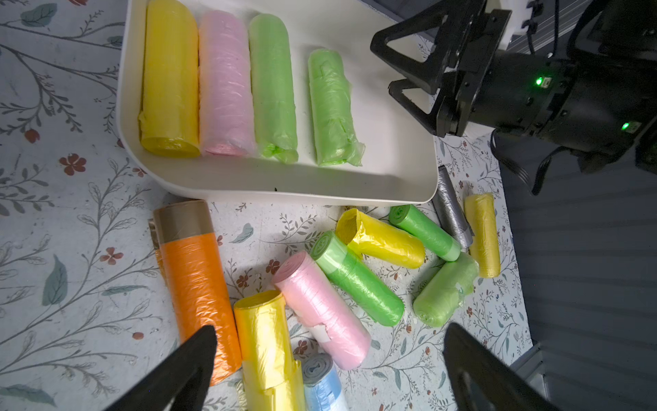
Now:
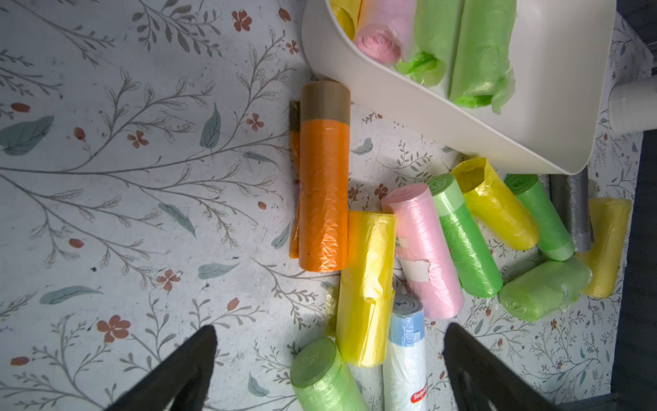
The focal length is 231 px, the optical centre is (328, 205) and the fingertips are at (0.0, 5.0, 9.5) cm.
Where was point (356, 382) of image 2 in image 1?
out of view
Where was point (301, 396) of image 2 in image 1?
out of view
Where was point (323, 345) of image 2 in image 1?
out of view
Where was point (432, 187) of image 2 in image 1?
[315, 251]
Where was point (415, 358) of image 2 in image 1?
out of view
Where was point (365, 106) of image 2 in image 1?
[233, 200]
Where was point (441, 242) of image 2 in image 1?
[334, 298]
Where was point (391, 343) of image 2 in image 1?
out of view
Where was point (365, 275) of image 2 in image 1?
[259, 368]
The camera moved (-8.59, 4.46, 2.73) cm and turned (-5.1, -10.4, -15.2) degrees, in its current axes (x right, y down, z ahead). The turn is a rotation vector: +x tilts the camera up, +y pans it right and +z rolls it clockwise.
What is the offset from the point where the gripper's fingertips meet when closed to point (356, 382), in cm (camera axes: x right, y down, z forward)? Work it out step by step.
In image 1: out of view, so can't triangulate
Depth by eye ≈ 25.4 cm
Right of the camera ≈ 3.1 cm
Down from the camera ≈ 18.3 cm
Offset = (right, down, depth) - fingertips = (3.1, 18.3, 25.4) - (0.0, 5.0, 9.5) = (3.1, 13.3, 15.9) cm
Between the fingers? no
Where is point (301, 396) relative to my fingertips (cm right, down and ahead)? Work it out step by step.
In image 1: out of view, so can't triangulate
Depth by eye ≈ 18.8 cm
Right of the camera ≈ -2.2 cm
Down from the camera ≈ 14.6 cm
Offset = (right, down, depth) - fingertips = (-2.2, 14.6, 18.8) - (0.0, 5.0, 9.5) = (-2.2, 9.6, 9.3) cm
Between the fingers? no
